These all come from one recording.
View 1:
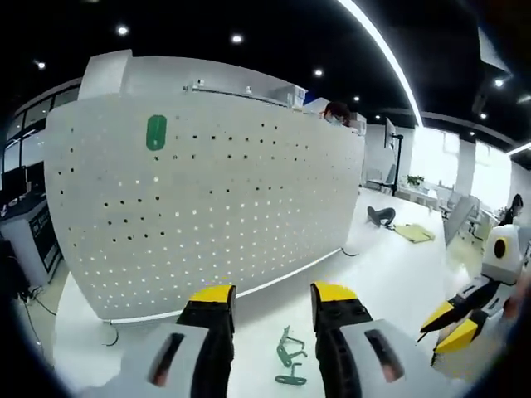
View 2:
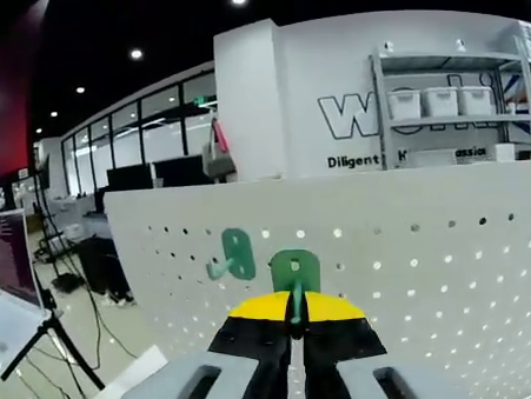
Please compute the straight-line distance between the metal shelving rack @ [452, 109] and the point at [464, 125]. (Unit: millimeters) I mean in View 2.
Roughly 655 millimetres.
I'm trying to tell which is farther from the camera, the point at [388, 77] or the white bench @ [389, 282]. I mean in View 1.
The point at [388, 77] is the more distant one.
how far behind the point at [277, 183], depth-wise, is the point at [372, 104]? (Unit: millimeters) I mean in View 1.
The point at [372, 104] sits 3413 millimetres further back.
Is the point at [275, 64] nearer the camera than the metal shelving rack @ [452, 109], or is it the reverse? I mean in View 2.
Looks like the metal shelving rack @ [452, 109].
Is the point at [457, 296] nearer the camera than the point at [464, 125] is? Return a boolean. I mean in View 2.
True
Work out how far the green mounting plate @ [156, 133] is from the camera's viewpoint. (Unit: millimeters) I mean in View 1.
It's roughly 171 millimetres from the lens.
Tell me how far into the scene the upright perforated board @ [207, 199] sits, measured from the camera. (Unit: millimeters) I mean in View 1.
Its depth is about 240 millimetres.
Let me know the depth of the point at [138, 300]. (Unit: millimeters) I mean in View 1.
I'd estimate 201 millimetres.
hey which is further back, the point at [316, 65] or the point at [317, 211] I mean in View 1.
That would be the point at [316, 65].
